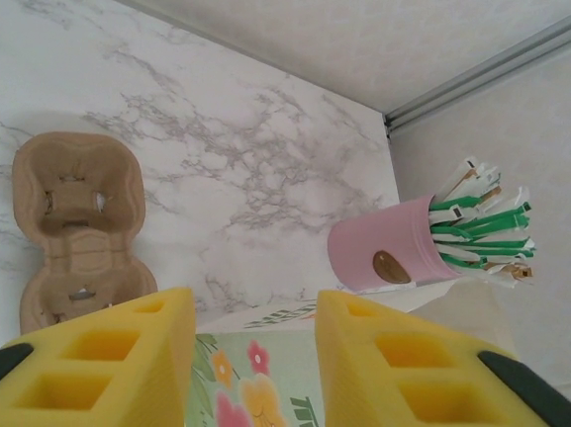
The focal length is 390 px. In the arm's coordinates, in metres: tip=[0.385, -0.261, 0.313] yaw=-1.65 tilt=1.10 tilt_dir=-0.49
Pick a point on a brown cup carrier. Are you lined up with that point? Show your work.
Brown cup carrier: pixel (77, 182)
Going straight down, the gripper lands at: (31, 345)
Gap right in the image ≈ 0.005 m
Gap up in the image ≈ 0.145 m
Image right, in the arm's axes = (cos(yaw), sin(yaw)) = (cos(-1.65), sin(-1.65)) = (-0.079, -0.997)
Image up, in the arm's axes = (-sin(yaw), cos(yaw)) = (0.997, -0.079)
Move = gap right · image right + gap up · image up = 0.005 · (-0.079, -0.997) + 0.145 · (0.997, -0.079) = (0.144, -0.016) m
Goal = tip + move = (0.385, -0.261) + (0.144, -0.016) = (0.529, -0.277) m
Length of the move = √(0.144² + (-0.016)²) = 0.145 m
Lined up (within 0.02 m)? 0.145 ≥ 0.02, so no
